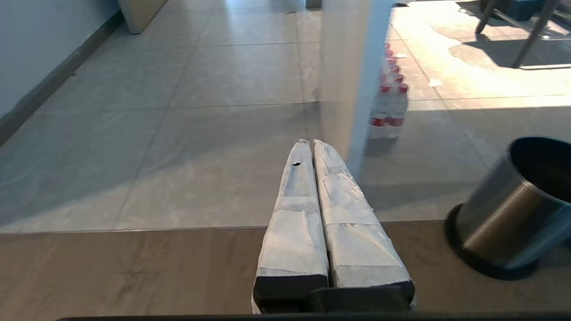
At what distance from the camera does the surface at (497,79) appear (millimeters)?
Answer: Approximately 1382 mm.
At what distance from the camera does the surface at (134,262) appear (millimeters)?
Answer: Approximately 802 mm.
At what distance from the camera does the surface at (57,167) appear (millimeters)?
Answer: Approximately 1071 mm.
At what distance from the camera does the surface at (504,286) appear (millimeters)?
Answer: Approximately 731 mm.
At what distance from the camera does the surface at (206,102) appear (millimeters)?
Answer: Approximately 1331 mm.
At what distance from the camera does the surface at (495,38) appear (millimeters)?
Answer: Approximately 1686 mm.
